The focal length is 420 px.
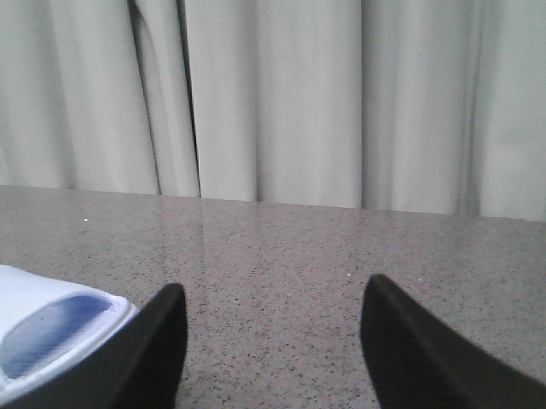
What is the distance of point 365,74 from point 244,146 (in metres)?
0.206

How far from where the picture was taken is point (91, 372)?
0.239 feet

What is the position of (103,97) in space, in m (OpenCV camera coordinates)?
(-0.278, -0.158, 0.678)

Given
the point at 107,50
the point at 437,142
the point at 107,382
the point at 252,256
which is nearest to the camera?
the point at 107,382

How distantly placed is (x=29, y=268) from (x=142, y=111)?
1.007ft

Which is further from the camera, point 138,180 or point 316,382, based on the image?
point 138,180

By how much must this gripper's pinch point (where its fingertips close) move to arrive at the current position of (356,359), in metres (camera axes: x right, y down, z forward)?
(0.061, 0.096, 0.209)

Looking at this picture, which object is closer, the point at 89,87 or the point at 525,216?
the point at 525,216

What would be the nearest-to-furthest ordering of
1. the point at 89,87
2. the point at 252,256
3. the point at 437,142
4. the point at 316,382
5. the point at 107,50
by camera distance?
the point at 316,382, the point at 252,256, the point at 437,142, the point at 107,50, the point at 89,87

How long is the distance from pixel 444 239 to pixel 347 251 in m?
0.130

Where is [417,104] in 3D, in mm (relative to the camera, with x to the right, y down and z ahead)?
(191, -124, 568)

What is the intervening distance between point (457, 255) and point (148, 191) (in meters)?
0.488

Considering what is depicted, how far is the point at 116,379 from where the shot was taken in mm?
71

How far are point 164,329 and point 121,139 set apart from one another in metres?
0.652

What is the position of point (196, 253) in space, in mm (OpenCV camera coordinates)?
(-95, 69, 499)

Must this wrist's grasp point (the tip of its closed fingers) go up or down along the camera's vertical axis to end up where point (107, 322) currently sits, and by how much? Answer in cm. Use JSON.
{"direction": "down", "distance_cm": 3.8}

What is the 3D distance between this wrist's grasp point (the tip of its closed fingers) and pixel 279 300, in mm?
294

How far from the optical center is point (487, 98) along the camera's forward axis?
56.5cm

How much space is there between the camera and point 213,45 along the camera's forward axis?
603 millimetres

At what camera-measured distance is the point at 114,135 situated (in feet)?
2.272

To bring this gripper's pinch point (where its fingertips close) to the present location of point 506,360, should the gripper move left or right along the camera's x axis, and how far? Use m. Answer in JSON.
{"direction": "right", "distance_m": 0.176}

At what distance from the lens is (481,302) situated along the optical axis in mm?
396

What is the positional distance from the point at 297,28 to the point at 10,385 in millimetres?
535

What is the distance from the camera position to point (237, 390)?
0.298m

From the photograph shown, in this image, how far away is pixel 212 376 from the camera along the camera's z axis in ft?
1.024

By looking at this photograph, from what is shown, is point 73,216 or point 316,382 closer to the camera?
point 316,382

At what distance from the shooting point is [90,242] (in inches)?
21.03
